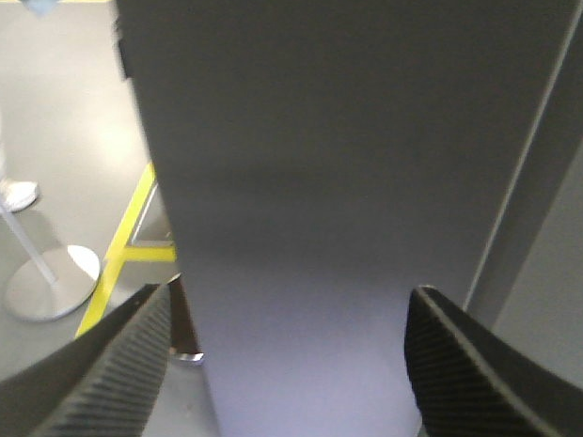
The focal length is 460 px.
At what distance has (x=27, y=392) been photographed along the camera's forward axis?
8.1 cm

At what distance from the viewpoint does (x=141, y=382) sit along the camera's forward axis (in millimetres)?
107

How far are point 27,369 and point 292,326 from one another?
2.076 feet

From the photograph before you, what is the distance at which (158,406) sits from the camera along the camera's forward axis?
1210mm

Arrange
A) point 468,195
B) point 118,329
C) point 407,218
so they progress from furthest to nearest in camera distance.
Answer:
point 407,218 > point 468,195 > point 118,329

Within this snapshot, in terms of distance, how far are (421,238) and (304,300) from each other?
0.772ft

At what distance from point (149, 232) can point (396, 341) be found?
1.188 metres

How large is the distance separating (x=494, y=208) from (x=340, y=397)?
0.556 metres

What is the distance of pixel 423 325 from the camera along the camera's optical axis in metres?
0.118

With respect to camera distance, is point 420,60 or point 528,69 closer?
point 528,69

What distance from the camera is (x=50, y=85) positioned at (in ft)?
8.130

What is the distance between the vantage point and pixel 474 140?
0.377 m

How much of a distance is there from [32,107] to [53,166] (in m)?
0.574

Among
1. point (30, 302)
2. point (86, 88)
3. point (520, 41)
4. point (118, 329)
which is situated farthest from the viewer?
point (86, 88)

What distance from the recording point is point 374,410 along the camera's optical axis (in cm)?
74.2

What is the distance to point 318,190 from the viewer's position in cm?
52.4

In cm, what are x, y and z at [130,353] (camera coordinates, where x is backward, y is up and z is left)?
(-10.0, -2.9, 3.4)

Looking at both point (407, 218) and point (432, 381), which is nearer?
point (432, 381)

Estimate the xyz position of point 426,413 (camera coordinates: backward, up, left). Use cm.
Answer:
(-11.8, -4.9, -3.4)

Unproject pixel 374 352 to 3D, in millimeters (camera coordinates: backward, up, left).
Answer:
(-726, -208, -128)

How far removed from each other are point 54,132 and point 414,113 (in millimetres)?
2130

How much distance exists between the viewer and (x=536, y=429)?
0.071m

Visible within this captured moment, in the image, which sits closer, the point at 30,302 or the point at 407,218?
the point at 407,218
